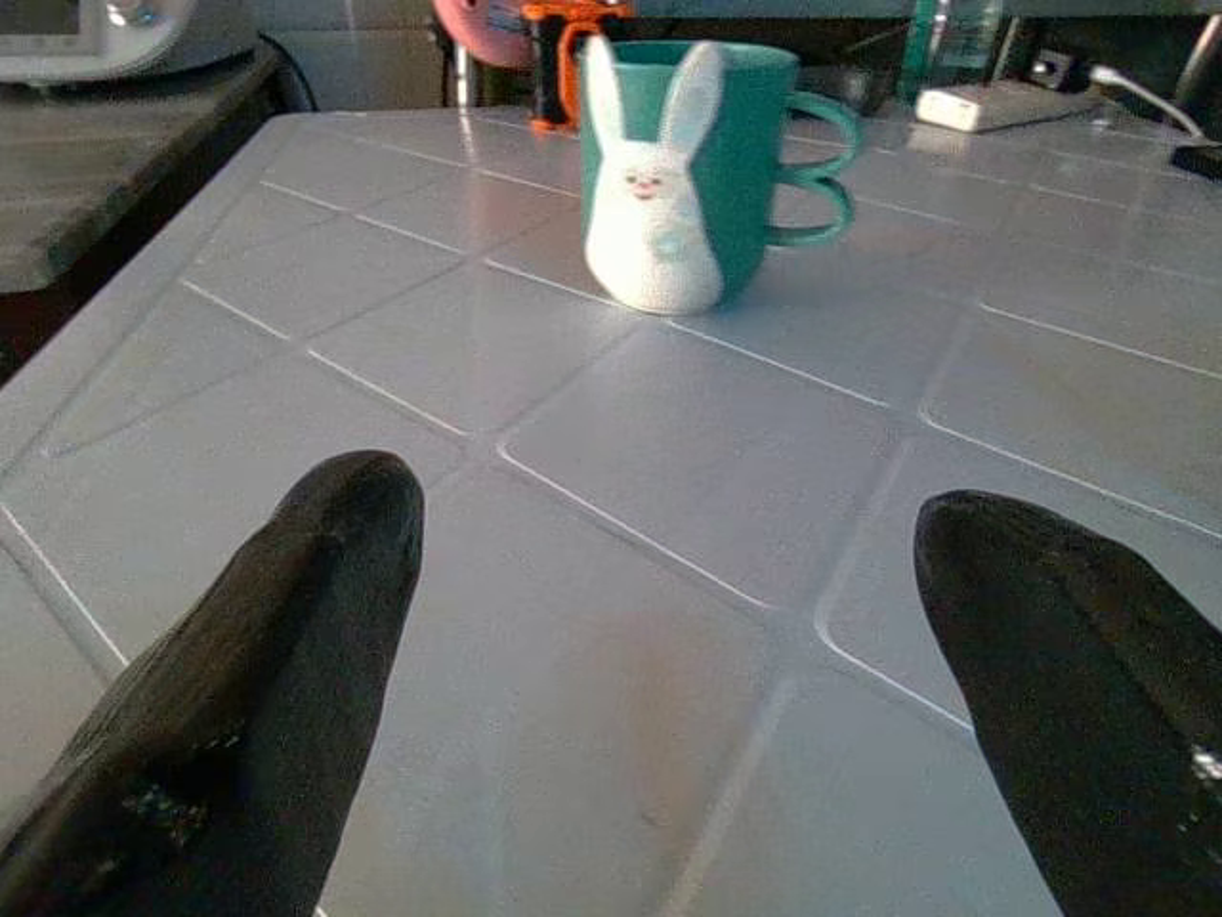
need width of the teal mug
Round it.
10 cm
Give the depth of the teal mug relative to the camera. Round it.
25 cm
